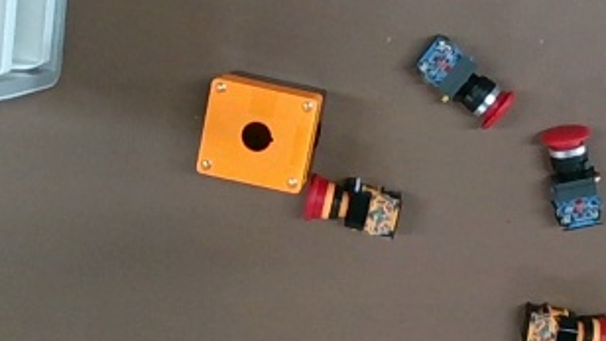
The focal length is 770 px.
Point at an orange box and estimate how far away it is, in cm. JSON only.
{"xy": [262, 125], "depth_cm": 55.7}
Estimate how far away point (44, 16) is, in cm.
57.6
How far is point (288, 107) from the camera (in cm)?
55.0
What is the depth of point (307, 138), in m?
0.554
